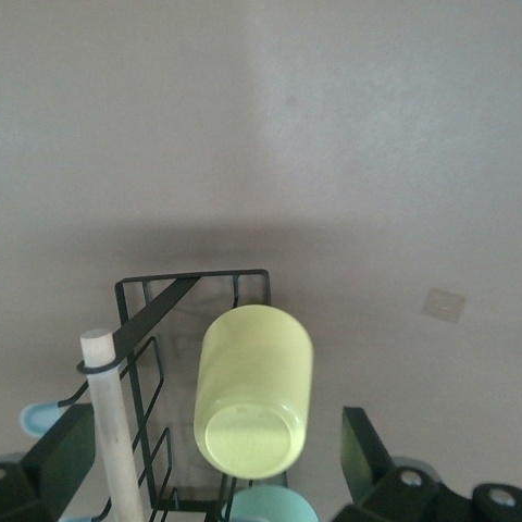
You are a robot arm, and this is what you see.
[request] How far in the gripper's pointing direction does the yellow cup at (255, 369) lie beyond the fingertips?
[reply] Roughly 0.038 m.
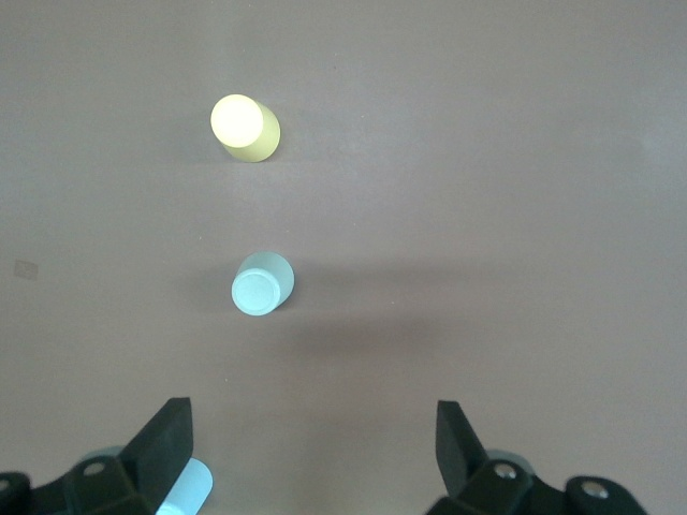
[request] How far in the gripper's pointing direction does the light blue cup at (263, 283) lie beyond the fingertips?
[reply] Roughly 0.315 m.
